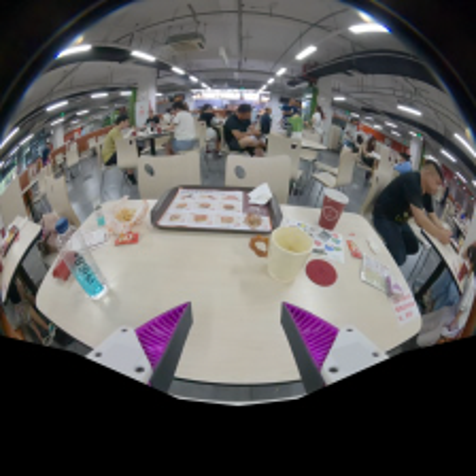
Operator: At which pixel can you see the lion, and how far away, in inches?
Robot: I'd need a view that shows the lion, and this one doesn't.
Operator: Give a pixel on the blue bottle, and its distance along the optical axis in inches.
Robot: x=86, y=273, 10.8in
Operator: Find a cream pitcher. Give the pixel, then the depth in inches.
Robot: x=287, y=251, 13.7in
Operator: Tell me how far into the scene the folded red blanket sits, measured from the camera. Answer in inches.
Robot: This image doesn't seem to have a folded red blanket in it.
